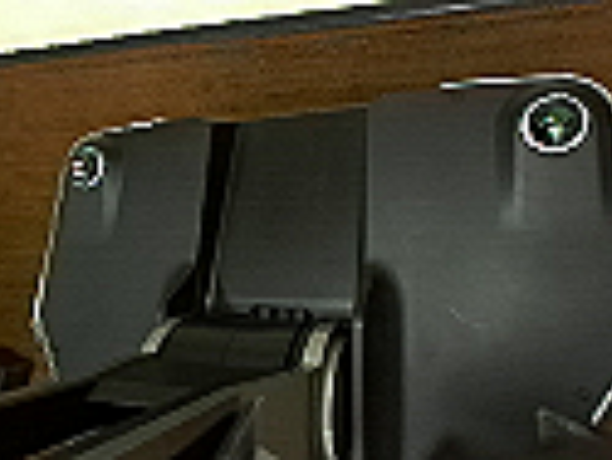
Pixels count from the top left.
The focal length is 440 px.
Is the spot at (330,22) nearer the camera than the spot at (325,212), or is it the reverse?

the spot at (325,212)

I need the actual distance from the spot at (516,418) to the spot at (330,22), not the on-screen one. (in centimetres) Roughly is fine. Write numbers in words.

sixty-seven centimetres

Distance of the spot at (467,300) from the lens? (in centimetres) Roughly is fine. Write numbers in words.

thirty-nine centimetres

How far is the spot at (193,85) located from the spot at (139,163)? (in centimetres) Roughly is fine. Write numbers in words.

thirty-five centimetres

